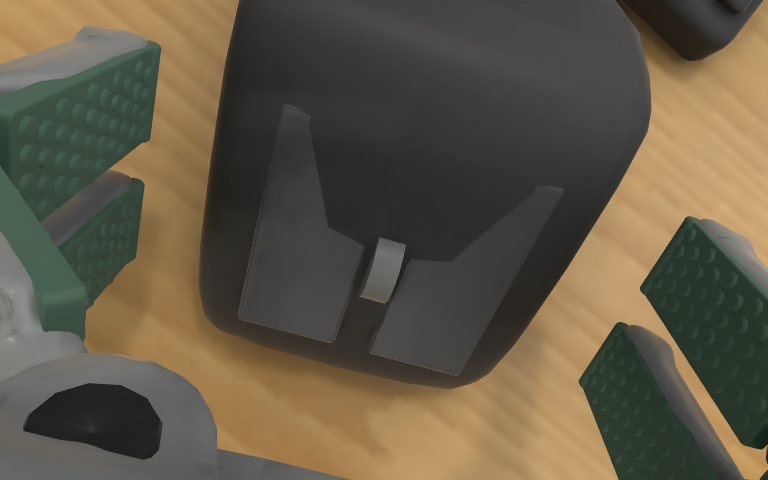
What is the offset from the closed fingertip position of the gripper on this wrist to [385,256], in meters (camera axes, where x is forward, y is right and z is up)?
(-0.005, -0.003, -0.005)

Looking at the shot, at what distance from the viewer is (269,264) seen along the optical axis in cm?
13.3

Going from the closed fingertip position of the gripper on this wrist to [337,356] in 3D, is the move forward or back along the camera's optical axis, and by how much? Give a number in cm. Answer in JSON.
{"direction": "forward", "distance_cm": 3.1}

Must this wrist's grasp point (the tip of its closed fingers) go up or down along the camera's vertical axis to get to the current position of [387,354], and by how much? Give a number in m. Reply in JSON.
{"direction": "down", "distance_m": 0.030}

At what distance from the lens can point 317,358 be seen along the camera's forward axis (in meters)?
0.167

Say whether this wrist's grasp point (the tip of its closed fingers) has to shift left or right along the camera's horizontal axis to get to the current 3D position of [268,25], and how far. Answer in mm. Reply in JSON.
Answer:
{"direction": "left", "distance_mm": 24}

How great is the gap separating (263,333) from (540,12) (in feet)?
0.341

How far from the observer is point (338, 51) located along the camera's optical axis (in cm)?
10.4

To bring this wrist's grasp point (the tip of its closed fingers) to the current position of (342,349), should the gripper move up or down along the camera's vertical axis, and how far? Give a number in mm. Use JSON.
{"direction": "down", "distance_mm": 30}

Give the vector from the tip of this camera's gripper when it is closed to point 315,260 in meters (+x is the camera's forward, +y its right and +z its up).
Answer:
(0.002, -0.019, -0.006)

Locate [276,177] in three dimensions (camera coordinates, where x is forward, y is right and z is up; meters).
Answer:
(0.119, -0.022, 0.013)

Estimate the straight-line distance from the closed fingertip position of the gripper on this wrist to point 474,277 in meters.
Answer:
0.020

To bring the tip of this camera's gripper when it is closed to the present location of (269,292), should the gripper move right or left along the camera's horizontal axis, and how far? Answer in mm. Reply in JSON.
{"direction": "left", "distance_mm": 31}

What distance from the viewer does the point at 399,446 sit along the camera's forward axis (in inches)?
7.34

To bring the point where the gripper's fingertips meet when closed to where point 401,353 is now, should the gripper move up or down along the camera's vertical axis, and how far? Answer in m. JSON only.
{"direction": "down", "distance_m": 0.030}

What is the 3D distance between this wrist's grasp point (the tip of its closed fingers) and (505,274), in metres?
0.025

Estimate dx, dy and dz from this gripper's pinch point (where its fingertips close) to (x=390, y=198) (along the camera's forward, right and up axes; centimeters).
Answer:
(-0.9, -0.2, 0.8)

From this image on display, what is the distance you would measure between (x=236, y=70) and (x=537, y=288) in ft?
0.265

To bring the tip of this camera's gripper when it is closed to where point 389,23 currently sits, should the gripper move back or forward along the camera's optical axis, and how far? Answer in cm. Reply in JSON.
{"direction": "back", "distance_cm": 2.5}
